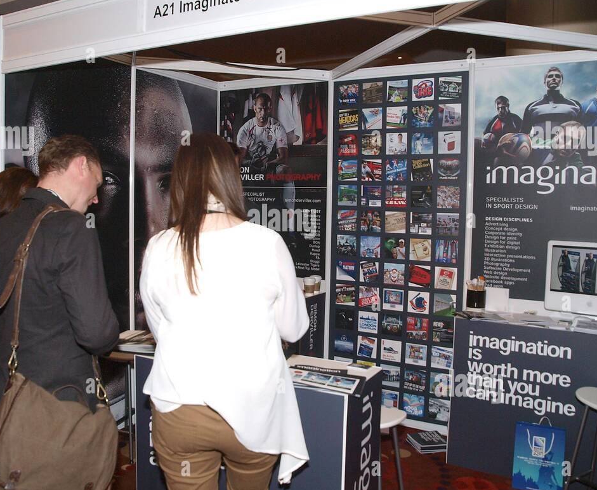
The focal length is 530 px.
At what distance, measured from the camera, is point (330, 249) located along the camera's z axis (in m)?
4.42

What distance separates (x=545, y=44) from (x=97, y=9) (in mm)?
3387

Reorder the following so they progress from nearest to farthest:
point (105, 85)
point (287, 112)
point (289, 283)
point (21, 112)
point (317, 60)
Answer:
point (289, 283) < point (21, 112) < point (105, 85) < point (287, 112) < point (317, 60)

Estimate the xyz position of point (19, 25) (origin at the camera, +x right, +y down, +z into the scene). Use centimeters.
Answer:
(-144, -113, 270)

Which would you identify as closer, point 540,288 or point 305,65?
point 540,288

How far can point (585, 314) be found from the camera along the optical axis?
3331 mm

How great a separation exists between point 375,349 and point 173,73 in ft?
9.03

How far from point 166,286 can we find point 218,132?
3553mm

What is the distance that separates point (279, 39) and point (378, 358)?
149 inches

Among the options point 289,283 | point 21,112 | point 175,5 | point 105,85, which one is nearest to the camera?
point 289,283

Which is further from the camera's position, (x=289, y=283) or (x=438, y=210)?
(x=438, y=210)

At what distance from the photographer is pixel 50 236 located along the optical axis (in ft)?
5.10

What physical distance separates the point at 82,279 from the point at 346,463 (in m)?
1.24

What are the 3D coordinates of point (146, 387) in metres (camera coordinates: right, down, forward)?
(-0.46, 0.43, 1.59)

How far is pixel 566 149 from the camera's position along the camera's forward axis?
3539 mm

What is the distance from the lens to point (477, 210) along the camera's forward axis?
152 inches

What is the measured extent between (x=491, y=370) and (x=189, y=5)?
2.70 meters

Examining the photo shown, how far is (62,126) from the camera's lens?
11.8ft

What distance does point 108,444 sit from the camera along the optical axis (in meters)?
1.60

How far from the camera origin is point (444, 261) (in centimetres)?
397

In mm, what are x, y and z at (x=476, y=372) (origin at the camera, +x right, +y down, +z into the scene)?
(1134, 809, 3404)

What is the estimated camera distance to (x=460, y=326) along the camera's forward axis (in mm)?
3467
